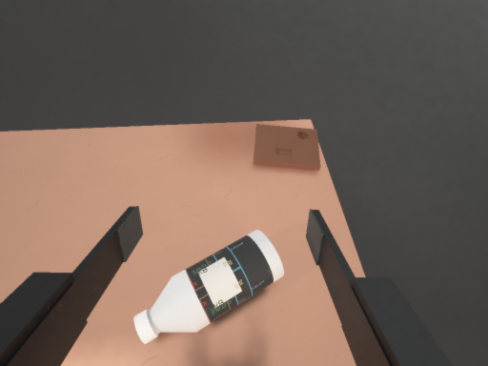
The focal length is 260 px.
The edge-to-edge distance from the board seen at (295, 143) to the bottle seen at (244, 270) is 13.8 cm.
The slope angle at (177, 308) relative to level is 32°.
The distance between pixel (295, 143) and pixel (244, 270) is 25.9 cm.
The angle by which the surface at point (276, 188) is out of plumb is 90°.
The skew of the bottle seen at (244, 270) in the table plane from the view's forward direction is 55°.
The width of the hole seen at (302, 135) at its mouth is 2.0 cm.
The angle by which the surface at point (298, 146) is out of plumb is 90°.
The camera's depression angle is 56°.
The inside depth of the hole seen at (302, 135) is 0.7 cm.
